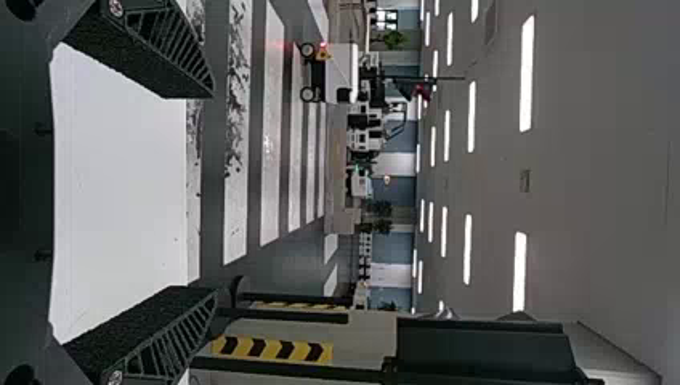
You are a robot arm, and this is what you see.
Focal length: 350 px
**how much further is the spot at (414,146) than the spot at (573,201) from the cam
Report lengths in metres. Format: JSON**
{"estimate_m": 10.74}

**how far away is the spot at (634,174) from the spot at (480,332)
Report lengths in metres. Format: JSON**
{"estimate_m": 1.66}

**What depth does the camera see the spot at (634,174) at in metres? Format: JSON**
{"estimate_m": 2.23}

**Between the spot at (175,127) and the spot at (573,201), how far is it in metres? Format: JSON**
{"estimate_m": 3.23}

